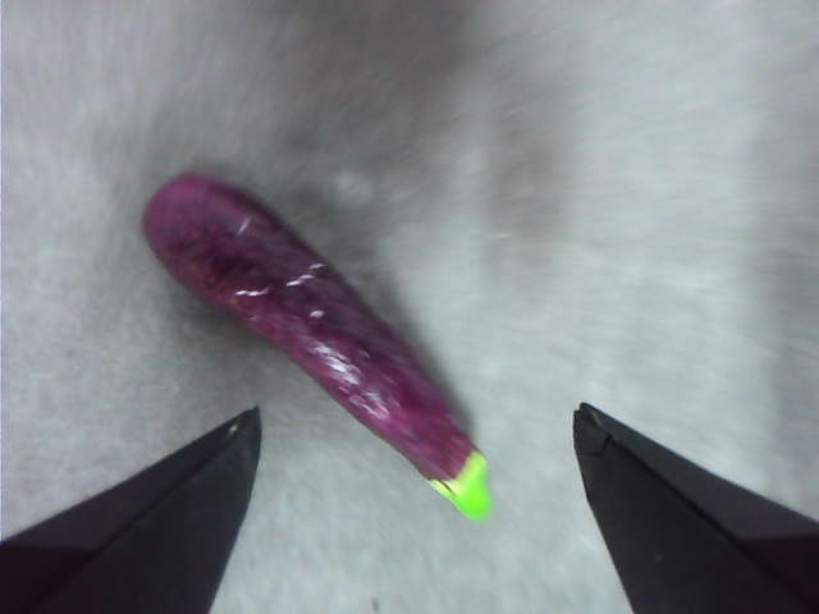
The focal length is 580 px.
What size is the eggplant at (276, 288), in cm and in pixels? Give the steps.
True span ≈ 16.3 cm
Edges: (158, 192), (482, 456)
Apparent span = √((482 − 158)² + (456 − 192)²) = 418 px
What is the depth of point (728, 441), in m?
0.305
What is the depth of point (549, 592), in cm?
27.2
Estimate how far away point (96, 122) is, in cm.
22.5
